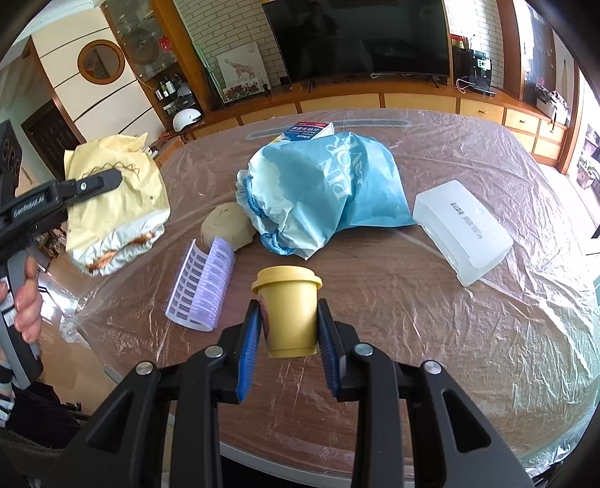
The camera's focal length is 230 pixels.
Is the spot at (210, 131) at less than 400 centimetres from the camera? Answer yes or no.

yes

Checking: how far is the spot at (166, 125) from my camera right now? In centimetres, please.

Roughly 182.3 centimetres.

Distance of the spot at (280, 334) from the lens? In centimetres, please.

I'd say 9.9 centimetres.

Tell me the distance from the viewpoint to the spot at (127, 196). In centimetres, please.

The spot at (127, 196) sits about 14.8 centimetres away.

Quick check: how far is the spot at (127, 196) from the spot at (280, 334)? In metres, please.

It comes to 0.158 metres.

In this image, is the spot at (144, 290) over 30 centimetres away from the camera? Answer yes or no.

no

